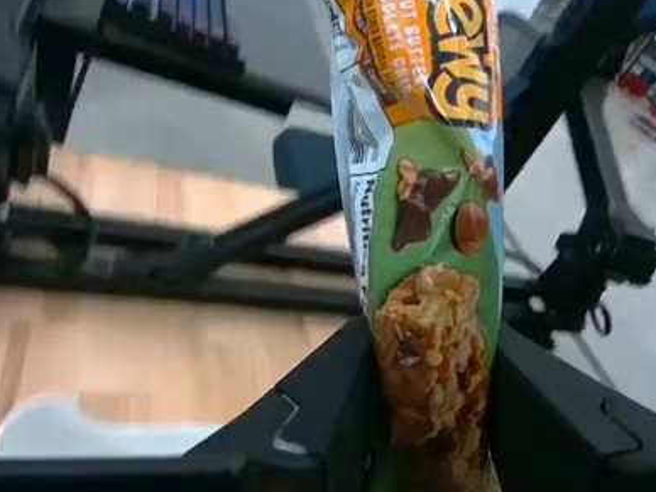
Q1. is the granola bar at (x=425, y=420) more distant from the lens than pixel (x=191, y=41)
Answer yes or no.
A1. No.

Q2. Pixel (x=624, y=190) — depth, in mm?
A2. 606 millimeters.

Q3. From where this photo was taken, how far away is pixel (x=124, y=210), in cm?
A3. 49.7 centimeters.

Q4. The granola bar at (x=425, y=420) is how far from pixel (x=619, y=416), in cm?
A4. 3.0 centimeters.

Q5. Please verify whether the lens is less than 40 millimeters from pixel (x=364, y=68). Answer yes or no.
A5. No.

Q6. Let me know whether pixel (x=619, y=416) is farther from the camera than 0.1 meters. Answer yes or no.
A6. No.

